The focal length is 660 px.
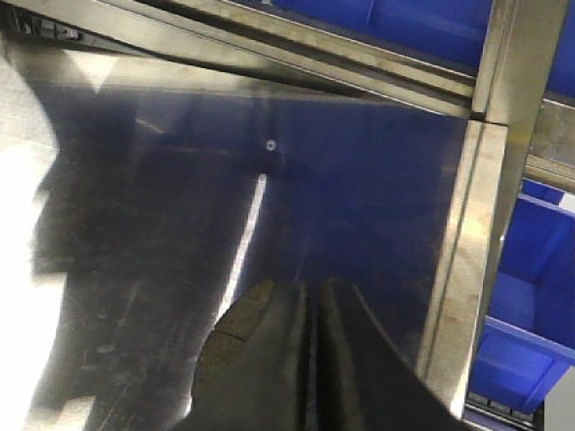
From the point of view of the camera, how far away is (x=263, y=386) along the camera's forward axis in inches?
3.29

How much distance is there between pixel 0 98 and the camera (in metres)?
0.654

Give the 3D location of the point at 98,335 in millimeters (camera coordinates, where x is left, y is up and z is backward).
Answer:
(118, -75, -428)

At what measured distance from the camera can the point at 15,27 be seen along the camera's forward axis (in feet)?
2.661

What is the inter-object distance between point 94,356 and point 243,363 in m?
0.350

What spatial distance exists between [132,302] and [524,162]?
0.417 metres

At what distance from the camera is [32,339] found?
42.4 centimetres

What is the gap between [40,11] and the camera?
768mm

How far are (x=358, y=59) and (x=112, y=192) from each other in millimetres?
316

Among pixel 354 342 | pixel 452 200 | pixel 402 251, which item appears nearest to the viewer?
pixel 354 342

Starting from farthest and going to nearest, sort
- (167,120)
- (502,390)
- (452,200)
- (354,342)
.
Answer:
1. (502,390)
2. (167,120)
3. (452,200)
4. (354,342)

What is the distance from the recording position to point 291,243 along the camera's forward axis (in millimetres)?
504

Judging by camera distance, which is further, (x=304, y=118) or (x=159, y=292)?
(x=304, y=118)

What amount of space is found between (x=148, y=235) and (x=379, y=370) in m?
0.432

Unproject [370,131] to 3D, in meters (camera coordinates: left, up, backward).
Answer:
(-0.081, 0.082, -0.636)

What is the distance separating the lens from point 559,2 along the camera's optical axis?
1.827 ft

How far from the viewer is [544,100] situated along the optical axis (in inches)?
26.54

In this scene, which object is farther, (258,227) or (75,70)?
(75,70)

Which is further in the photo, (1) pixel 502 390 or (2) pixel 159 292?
(1) pixel 502 390

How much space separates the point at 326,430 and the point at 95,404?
1.041 ft

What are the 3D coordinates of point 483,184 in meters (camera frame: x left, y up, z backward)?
(-0.171, 0.027, -0.570)

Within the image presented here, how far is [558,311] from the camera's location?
1.182 meters

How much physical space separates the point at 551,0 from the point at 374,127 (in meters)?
0.195
